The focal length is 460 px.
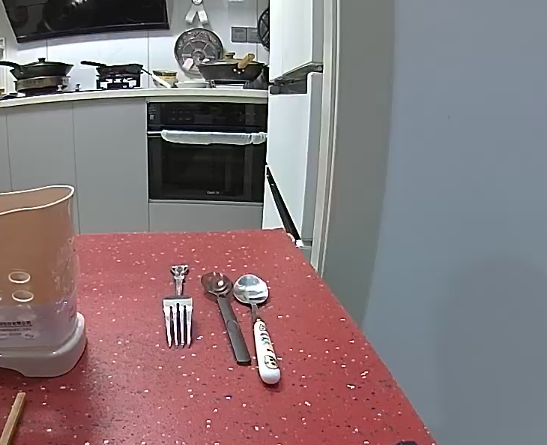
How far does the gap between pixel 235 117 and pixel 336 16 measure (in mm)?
1491

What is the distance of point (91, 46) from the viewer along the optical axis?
224.3 centimetres

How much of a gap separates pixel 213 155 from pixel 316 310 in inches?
64.11

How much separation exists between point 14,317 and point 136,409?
10.9cm

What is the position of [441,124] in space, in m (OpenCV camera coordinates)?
(0.215, -0.130, 0.552)

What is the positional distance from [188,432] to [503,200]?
521mm

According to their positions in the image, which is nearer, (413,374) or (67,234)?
(67,234)

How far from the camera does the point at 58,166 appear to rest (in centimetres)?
195.4

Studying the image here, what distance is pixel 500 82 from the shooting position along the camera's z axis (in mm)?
543

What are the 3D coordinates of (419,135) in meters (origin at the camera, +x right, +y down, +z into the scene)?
(0.184, -0.113, 0.553)

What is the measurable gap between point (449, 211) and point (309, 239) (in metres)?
0.236

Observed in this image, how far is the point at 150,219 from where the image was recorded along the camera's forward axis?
6.728 ft

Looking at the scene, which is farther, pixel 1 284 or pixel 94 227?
pixel 94 227

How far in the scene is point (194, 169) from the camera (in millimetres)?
2007

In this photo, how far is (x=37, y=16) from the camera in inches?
83.74

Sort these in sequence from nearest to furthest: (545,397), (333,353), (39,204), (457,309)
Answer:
(39,204) → (333,353) → (457,309) → (545,397)

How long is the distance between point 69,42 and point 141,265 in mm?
2194

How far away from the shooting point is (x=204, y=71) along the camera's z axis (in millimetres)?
2087

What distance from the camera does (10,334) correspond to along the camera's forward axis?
28.5cm

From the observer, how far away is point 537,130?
1.843 ft

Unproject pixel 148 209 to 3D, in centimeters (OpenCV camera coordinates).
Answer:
(-55.8, -6.5, 203.9)

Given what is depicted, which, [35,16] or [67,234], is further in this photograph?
[35,16]

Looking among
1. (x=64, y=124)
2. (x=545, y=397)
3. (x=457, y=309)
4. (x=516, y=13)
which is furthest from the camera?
(x=64, y=124)
